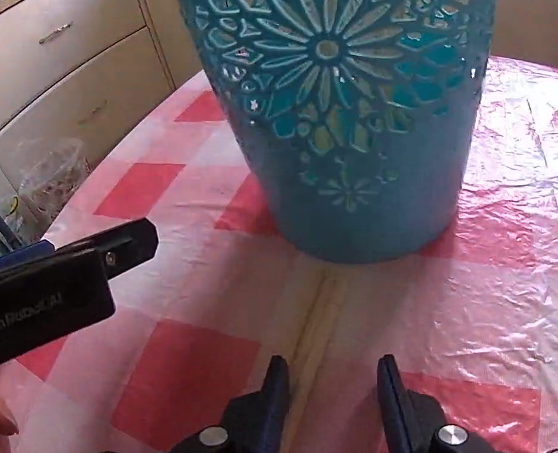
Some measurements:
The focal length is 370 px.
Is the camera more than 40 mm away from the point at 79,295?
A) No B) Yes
B)

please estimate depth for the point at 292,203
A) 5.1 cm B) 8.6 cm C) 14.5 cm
C)

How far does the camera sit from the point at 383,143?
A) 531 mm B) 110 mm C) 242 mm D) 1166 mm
B)

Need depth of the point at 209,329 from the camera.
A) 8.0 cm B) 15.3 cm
B)

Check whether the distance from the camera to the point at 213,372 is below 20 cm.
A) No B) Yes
B)

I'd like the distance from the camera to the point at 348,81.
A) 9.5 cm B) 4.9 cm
A)

